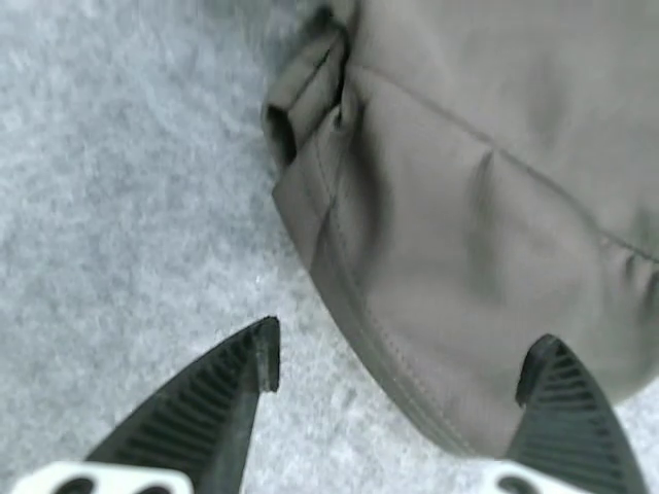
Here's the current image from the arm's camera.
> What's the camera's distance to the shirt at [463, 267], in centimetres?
around 14.2 centimetres
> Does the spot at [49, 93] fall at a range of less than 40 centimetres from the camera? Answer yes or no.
yes
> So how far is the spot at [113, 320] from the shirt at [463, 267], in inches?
around 4.3 inches
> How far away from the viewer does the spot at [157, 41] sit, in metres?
around 0.149 metres
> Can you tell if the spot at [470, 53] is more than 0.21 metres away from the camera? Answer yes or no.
no
